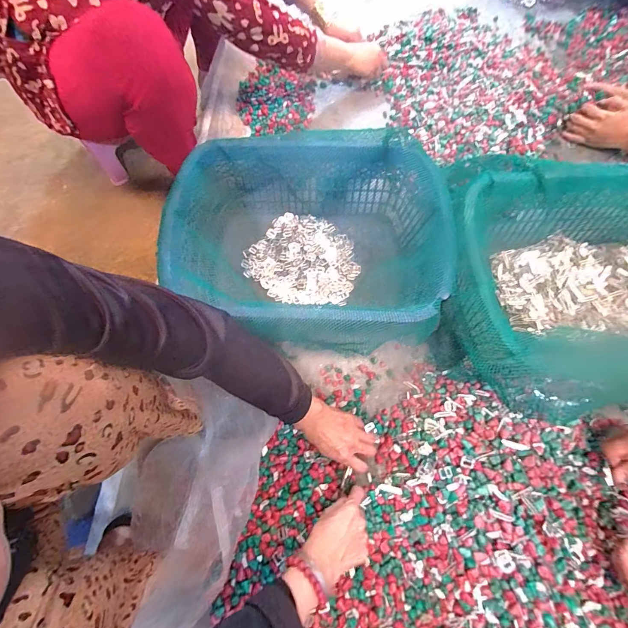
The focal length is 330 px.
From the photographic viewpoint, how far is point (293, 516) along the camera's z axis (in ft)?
1.708

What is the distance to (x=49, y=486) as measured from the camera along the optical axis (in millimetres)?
201

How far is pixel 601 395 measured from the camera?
0.585m

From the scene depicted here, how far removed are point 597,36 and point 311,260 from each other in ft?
3.316

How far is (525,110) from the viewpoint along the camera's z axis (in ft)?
2.473

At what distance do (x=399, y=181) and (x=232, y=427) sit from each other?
543 mm

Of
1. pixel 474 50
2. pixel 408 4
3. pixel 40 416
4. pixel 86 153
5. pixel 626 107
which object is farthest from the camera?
pixel 408 4

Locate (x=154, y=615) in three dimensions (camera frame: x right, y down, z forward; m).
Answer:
(-0.208, 0.391, 0.431)

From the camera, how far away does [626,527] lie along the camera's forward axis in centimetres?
52.5

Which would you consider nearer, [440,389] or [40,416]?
[40,416]

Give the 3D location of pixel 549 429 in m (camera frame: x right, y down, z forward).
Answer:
(0.380, 0.186, 0.551)

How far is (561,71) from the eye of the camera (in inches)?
33.96

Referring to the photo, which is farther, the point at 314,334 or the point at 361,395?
the point at 361,395

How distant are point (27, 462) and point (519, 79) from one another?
1061mm

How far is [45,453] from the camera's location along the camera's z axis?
184 millimetres

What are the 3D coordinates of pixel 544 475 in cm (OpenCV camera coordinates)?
(34.4, 24.2, 51.2)

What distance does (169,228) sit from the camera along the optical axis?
0.530m

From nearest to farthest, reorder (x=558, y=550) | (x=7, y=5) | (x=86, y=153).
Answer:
(x=558, y=550) → (x=7, y=5) → (x=86, y=153)

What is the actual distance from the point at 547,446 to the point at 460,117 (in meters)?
0.698

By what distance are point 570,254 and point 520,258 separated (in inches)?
3.56

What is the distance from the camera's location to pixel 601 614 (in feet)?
1.605

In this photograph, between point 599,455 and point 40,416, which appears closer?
point 40,416

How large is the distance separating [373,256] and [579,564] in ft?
1.911
